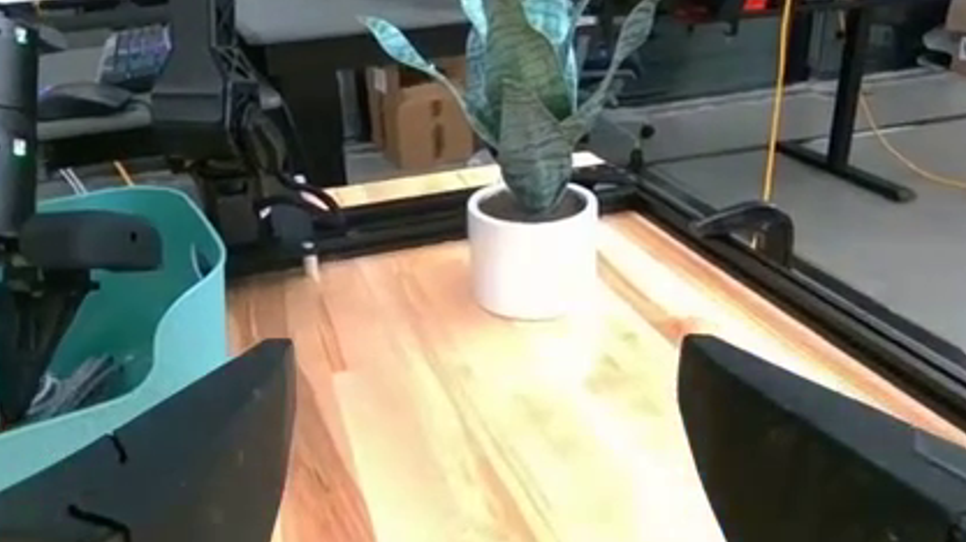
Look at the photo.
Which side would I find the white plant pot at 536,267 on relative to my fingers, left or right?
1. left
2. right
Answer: 2
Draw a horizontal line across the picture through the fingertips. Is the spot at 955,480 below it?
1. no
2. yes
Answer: 2
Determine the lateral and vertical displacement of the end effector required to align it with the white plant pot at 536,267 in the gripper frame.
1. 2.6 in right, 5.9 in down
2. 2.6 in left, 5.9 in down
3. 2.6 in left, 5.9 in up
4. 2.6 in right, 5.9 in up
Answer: 1
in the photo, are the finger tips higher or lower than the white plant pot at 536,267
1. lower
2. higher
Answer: 1
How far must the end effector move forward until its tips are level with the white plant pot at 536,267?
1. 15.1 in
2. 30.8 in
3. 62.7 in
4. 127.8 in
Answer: 1
